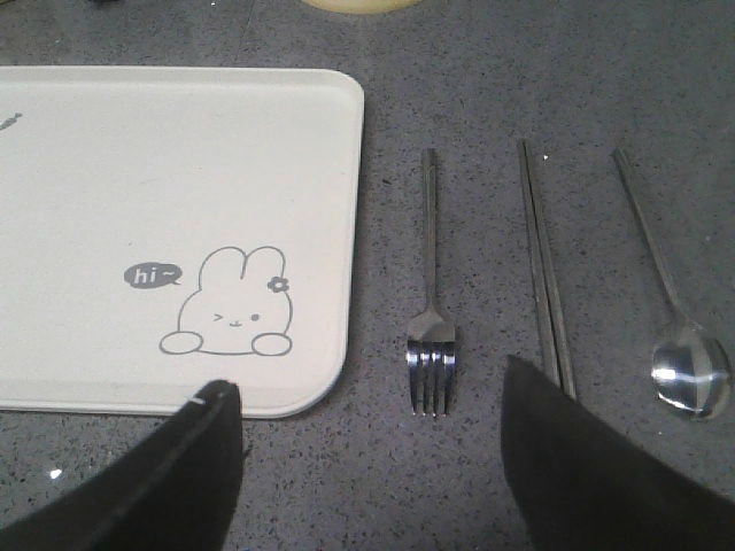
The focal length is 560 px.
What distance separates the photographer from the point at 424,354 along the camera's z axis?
277mm

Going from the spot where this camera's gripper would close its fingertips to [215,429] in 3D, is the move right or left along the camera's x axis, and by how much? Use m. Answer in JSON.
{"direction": "left", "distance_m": 0.029}

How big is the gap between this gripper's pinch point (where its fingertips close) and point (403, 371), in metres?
0.164

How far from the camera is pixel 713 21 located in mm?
456

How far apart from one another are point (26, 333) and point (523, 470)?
27.9 cm

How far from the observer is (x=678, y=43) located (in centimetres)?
43.8

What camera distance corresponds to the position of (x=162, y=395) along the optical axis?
0.894ft

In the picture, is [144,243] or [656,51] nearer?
[144,243]

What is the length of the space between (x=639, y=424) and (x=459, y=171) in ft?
0.584

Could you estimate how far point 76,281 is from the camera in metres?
0.315

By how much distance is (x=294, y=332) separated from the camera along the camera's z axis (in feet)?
0.956

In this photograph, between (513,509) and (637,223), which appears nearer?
(513,509)

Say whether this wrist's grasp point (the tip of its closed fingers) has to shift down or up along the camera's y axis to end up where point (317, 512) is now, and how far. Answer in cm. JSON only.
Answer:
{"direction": "down", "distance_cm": 7.4}

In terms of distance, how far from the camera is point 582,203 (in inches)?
13.45

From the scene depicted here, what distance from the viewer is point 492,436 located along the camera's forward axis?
258 mm

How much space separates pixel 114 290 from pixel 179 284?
0.035 metres

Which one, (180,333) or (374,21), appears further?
(374,21)

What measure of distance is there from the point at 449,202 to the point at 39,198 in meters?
0.253

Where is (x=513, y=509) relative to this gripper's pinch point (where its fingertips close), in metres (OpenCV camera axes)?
(0.060, 0.072, 0.123)

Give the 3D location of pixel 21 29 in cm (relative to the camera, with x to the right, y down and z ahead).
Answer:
(-28.5, -19.4, 47.3)

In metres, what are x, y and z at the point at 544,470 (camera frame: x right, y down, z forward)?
(0.030, 0.034, 0.094)

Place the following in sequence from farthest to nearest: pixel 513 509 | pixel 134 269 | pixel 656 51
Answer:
pixel 656 51 > pixel 134 269 > pixel 513 509

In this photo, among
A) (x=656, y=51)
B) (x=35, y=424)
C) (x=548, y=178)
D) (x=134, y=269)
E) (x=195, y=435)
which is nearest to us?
(x=195, y=435)

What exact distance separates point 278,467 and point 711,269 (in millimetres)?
250

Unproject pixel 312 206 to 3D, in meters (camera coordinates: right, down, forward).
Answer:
(-0.031, -0.034, 0.344)

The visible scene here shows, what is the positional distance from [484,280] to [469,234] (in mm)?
33

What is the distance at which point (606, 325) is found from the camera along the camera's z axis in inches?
11.46
